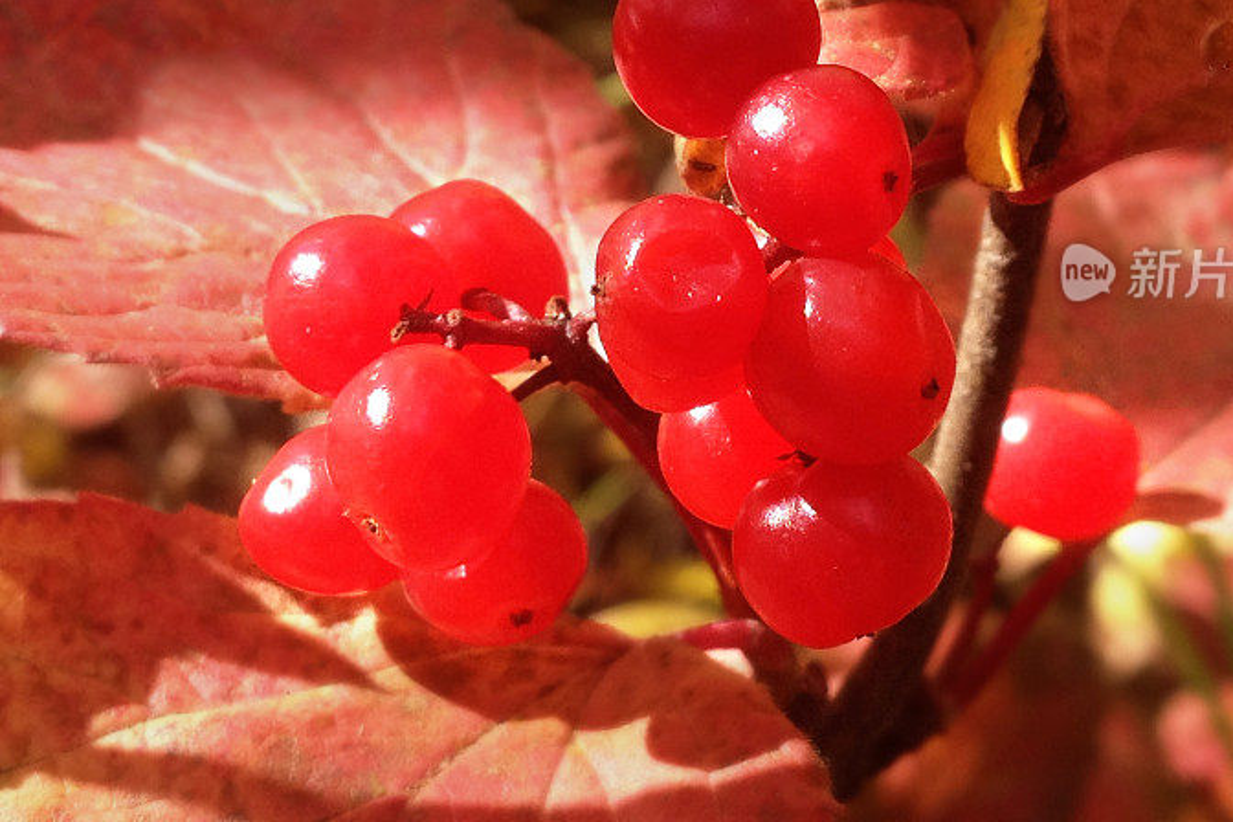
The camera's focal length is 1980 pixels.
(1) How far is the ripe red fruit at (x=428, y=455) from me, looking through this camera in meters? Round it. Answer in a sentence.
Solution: I'd estimate 0.09 m.
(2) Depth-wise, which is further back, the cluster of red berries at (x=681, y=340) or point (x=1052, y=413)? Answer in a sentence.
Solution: Point (x=1052, y=413) is farther.
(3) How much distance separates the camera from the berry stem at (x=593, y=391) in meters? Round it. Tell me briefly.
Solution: About 0.10 m.
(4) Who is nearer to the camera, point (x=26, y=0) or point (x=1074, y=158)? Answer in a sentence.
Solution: Point (x=1074, y=158) is closest.
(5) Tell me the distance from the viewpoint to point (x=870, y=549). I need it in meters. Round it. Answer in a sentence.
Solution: That's 0.09 m.
